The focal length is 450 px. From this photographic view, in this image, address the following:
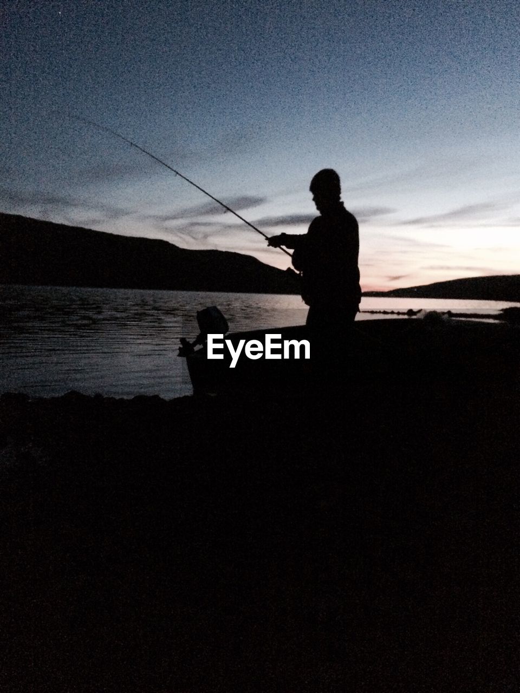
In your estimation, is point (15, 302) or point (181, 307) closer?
point (15, 302)

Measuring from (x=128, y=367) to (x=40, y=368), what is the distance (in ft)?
10.1

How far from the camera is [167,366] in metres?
18.1

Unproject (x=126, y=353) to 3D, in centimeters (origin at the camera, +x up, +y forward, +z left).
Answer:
(-32, 2084, 624)

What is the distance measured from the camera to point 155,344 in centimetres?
2438

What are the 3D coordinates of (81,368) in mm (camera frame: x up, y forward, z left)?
(-814, 16547, 6623)

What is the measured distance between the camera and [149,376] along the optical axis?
1595 cm

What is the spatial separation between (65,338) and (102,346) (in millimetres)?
3368

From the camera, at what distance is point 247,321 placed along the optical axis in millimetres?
42438

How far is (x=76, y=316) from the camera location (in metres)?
40.2

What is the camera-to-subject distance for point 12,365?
1625 centimetres

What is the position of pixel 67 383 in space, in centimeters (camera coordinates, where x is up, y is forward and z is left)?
(-115, 1399, 604)

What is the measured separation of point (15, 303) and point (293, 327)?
177 feet

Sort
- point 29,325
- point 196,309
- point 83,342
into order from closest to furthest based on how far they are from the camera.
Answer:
1. point 83,342
2. point 29,325
3. point 196,309

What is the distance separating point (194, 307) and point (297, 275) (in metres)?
71.6

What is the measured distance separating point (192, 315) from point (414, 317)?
154ft

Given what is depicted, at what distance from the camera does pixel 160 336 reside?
28.6 meters

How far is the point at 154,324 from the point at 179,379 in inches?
902

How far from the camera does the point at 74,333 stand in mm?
27266

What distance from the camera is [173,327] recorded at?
1423 inches

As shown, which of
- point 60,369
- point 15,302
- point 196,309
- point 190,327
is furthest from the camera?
point 196,309

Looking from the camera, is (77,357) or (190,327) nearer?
(77,357)
